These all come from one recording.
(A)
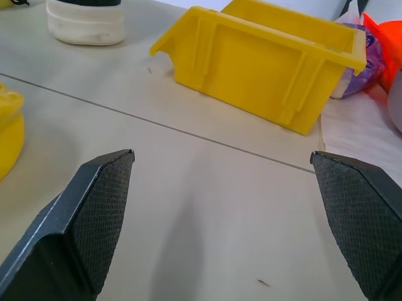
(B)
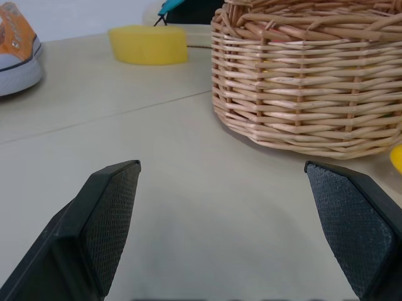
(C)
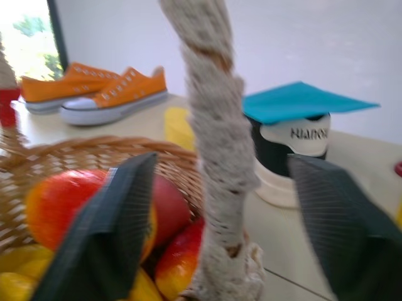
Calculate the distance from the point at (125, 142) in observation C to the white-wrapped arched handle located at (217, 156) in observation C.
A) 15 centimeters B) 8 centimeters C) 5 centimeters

A) 15 centimeters

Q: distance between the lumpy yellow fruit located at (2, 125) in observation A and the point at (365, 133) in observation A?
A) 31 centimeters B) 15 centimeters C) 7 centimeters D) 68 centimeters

A) 31 centimeters

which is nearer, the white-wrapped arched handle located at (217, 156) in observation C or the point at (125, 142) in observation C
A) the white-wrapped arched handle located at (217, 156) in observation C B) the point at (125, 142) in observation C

A) the white-wrapped arched handle located at (217, 156) in observation C

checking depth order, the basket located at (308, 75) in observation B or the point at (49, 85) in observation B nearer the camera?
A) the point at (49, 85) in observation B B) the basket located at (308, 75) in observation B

B) the basket located at (308, 75) in observation B

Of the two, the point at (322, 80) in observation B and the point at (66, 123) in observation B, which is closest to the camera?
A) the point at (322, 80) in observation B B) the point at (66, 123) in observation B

A) the point at (322, 80) in observation B

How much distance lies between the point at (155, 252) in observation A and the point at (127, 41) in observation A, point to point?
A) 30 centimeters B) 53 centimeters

A) 30 centimeters

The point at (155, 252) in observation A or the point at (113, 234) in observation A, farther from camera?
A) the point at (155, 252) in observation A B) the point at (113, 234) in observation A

A) the point at (155, 252) in observation A

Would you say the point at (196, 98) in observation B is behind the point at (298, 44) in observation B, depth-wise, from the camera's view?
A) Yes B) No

A) Yes

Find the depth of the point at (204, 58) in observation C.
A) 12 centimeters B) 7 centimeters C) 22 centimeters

B) 7 centimeters

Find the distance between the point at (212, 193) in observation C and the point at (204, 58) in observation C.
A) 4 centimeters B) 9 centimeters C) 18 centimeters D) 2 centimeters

A) 4 centimeters

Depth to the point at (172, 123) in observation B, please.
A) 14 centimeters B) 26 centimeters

B) 26 centimeters

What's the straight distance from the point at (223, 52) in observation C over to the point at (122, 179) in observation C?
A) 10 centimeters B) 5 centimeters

B) 5 centimeters

